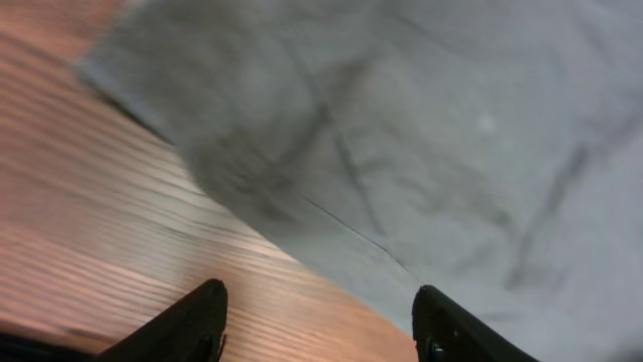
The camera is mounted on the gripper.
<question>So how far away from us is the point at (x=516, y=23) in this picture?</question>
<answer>153 mm</answer>
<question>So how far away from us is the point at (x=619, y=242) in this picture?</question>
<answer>217 mm</answer>
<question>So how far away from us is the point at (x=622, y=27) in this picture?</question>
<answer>157 mm</answer>
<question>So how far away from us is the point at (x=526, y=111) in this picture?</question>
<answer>173 mm</answer>
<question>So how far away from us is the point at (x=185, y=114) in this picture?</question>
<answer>143 mm</answer>
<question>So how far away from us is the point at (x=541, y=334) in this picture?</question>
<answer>250 mm</answer>
